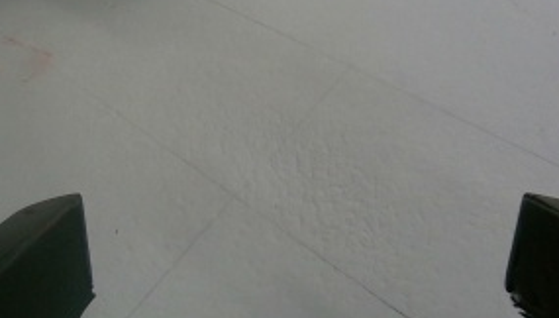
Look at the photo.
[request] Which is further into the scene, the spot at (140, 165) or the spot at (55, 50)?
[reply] The spot at (55, 50) lies farther out.
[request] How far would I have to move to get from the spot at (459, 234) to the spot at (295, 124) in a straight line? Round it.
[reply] 9 centimeters or so.
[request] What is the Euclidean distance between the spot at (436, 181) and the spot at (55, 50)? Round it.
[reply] About 23 centimeters, straight-line.
